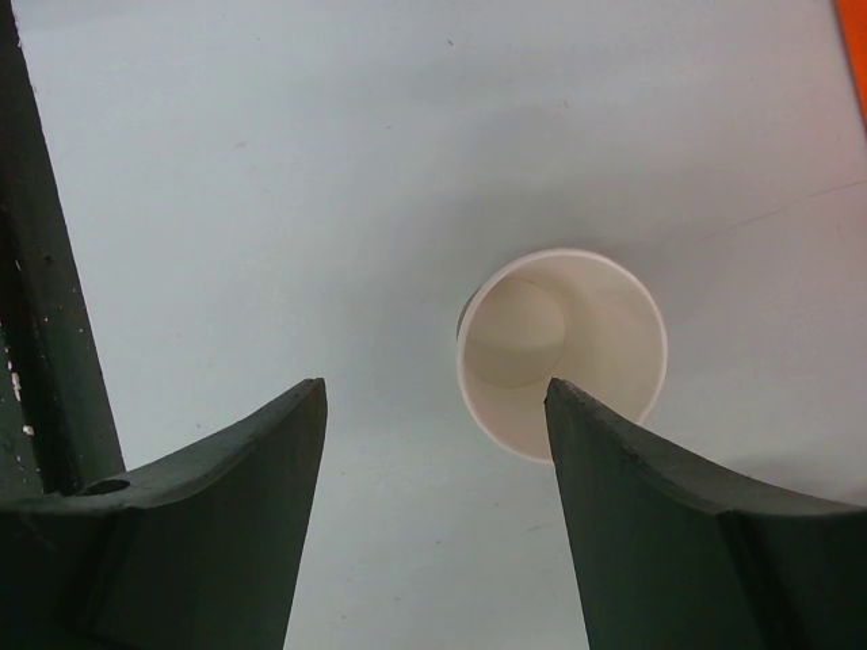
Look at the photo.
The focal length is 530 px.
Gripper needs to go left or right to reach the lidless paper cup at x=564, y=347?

right

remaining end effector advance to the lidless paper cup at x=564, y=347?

approx. 10.3 centimetres

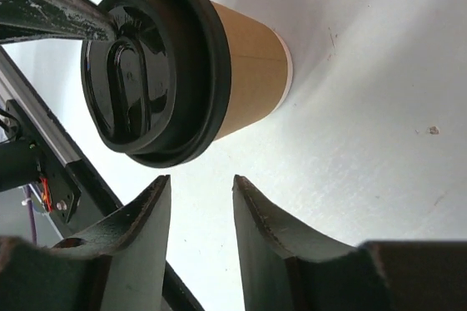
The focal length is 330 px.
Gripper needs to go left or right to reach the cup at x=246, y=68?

right

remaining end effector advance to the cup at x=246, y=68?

approx. 3.5 centimetres

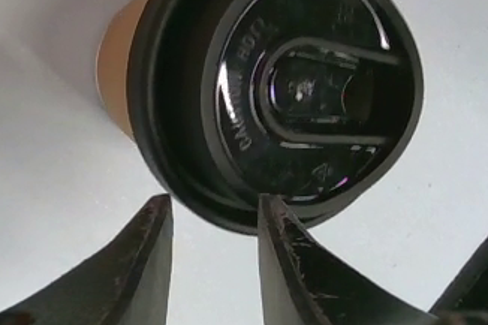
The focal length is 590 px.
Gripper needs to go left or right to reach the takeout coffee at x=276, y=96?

right

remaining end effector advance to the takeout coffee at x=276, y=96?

approx. 2.2 centimetres

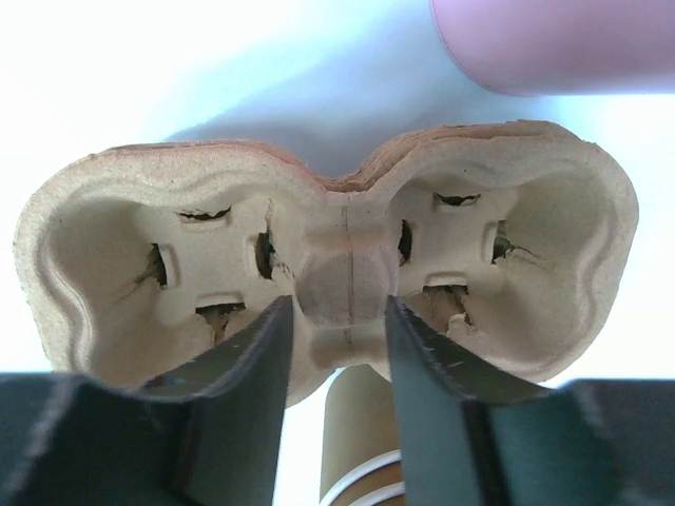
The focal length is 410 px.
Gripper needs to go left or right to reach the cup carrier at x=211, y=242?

left

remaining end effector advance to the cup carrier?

approx. 3.7 centimetres

